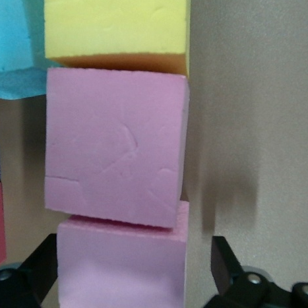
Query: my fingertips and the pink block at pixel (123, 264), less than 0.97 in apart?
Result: nope
